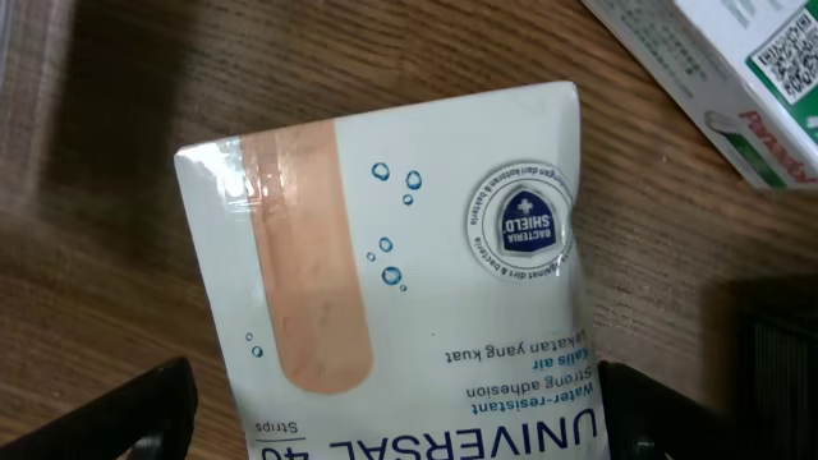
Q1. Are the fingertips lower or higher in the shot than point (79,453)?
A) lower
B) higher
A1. B) higher

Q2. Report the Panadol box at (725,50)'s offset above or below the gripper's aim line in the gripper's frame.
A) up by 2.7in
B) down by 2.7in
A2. A) up by 2.7in

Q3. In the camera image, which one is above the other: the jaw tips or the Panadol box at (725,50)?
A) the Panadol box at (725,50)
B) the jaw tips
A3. A) the Panadol box at (725,50)

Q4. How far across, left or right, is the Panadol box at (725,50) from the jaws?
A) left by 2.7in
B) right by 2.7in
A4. B) right by 2.7in

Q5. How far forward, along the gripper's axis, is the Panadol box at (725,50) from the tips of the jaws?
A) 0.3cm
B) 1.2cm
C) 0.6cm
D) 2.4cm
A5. D) 2.4cm

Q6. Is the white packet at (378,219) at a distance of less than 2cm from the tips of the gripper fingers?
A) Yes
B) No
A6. B) No

